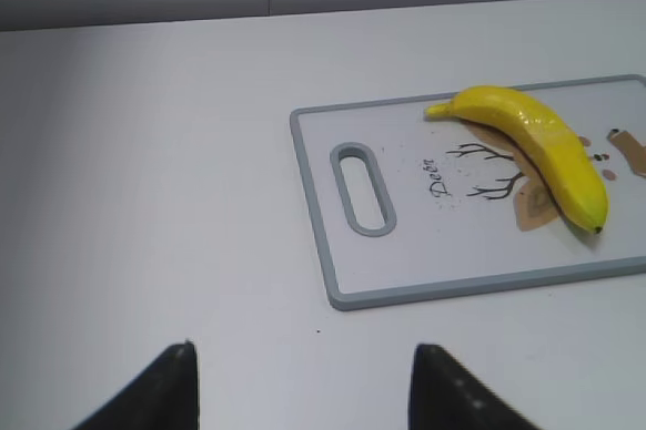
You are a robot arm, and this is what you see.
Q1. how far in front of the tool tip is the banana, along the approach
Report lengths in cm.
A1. 36

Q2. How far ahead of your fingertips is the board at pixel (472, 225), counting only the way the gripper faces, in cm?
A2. 31

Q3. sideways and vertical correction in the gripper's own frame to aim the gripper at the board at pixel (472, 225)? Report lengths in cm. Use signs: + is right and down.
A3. [14, 7]

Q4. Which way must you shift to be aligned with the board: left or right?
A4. right

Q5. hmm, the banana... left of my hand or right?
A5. right

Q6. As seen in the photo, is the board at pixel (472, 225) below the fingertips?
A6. no

